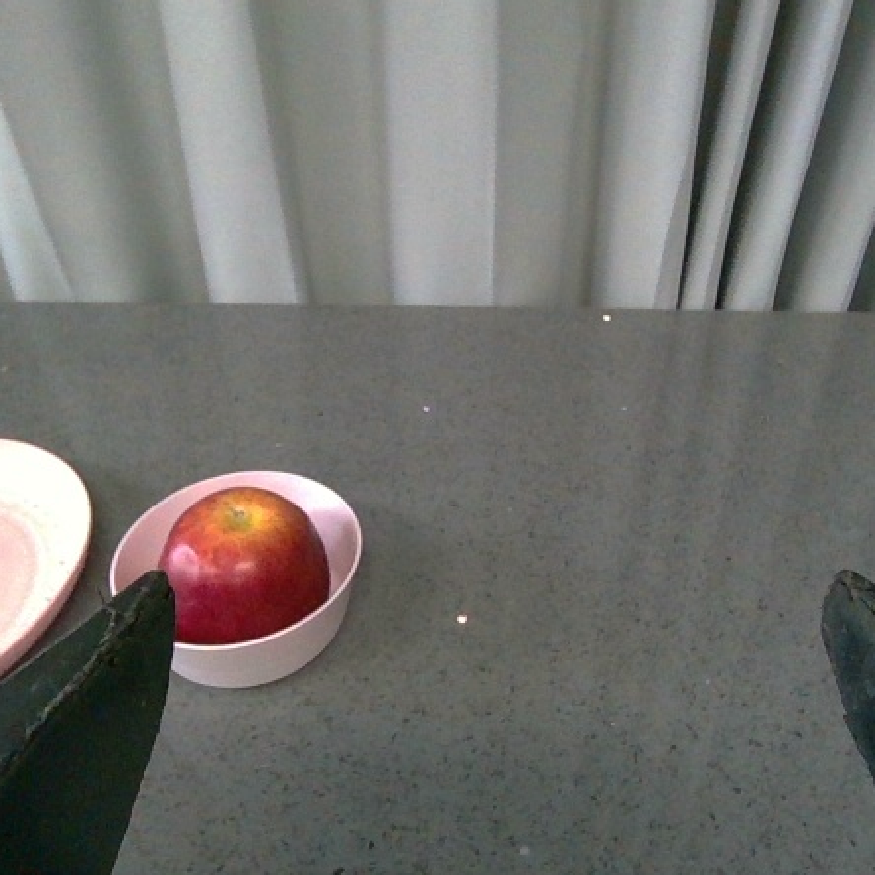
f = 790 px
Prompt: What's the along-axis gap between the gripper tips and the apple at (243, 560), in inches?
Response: The apple at (243, 560) is 7.7 in ahead.

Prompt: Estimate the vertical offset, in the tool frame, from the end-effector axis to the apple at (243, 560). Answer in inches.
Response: Go 6.4 in down.

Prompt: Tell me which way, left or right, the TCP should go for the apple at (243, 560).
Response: Going by the photo, left.

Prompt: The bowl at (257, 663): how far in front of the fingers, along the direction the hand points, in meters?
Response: Around 0.178 m to go.

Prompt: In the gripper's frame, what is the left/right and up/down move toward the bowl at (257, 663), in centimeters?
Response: You'd move 9.0 cm to the left and 20.7 cm down.

